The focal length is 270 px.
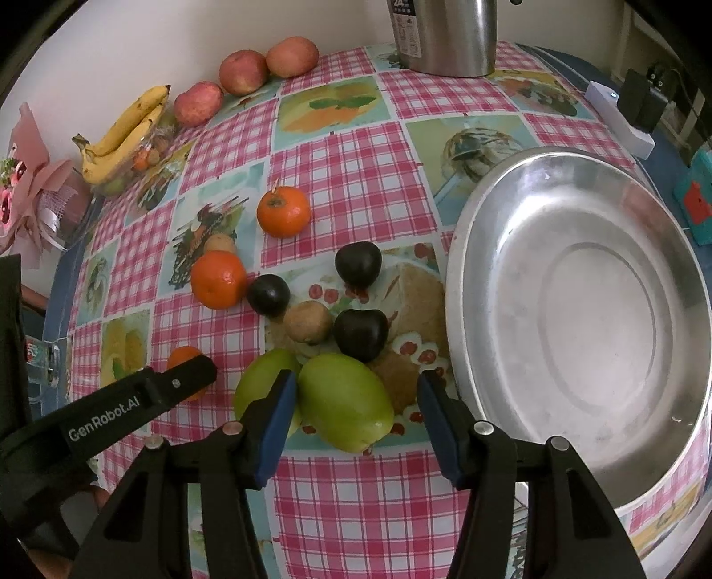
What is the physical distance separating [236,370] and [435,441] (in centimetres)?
13.3

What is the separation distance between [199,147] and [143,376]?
315 millimetres

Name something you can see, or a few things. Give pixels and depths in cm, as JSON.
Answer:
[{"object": "green oval fruit", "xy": [345, 401], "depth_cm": 11.1}]

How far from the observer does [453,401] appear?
0.298ft

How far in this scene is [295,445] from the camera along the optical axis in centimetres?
14.3

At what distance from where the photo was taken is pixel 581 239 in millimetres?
135

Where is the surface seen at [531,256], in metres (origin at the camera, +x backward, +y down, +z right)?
(-0.141, -0.031, 0.108)

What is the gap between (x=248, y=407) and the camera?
0.284 ft

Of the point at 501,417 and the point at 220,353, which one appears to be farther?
the point at 220,353

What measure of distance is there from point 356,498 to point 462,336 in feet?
0.347

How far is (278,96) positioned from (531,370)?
37.8 cm

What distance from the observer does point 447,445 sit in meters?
0.076

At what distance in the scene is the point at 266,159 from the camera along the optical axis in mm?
219

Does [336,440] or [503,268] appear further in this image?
[503,268]

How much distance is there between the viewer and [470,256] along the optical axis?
0.123 m

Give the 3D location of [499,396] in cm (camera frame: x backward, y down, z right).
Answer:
(-12.1, 4.6, 7.4)

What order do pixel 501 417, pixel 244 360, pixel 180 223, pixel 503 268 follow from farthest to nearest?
pixel 180 223, pixel 244 360, pixel 503 268, pixel 501 417

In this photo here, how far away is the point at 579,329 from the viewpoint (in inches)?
4.83
